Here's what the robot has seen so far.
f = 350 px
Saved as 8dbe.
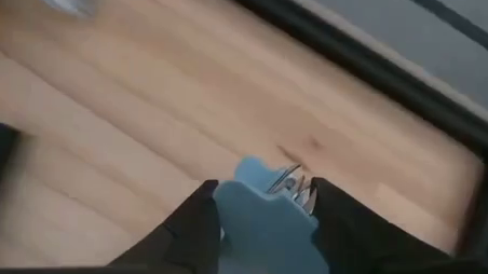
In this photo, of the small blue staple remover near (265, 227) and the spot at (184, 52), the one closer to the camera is the small blue staple remover near (265, 227).
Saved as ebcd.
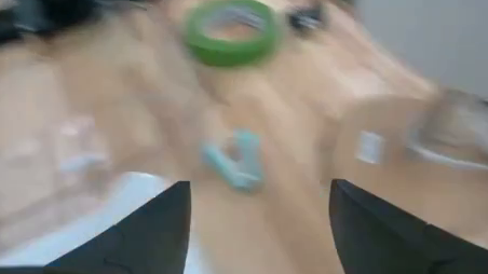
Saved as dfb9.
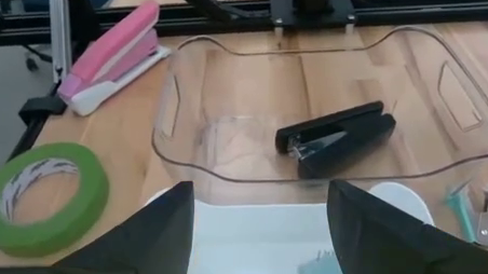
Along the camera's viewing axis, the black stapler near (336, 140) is 354 mm out.
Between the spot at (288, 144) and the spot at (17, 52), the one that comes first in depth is the spot at (288, 144).
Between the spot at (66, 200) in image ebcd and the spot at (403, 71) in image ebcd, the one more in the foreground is the spot at (66, 200) in image ebcd.
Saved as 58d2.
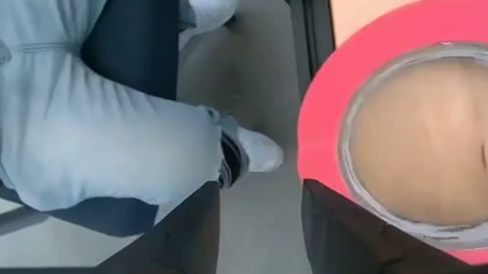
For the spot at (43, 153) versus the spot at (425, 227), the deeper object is the spot at (43, 153).
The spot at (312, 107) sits 150 mm from the camera.
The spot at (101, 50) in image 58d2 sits 569 mm from the camera.
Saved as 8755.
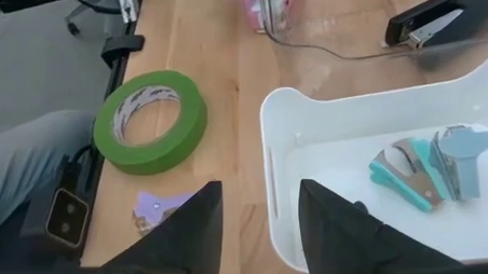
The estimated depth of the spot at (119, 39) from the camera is 466 mm.
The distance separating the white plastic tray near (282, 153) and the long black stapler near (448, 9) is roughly 221 mm.
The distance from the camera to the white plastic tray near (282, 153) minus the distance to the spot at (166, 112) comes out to -82 mm.
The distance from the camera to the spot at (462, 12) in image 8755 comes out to 335 mm.
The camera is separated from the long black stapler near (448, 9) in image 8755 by 345 mm.
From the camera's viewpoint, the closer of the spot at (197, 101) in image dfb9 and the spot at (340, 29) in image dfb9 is the spot at (197, 101) in image dfb9.
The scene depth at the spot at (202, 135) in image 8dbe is 244 mm.
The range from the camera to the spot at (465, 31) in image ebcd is 147 mm.
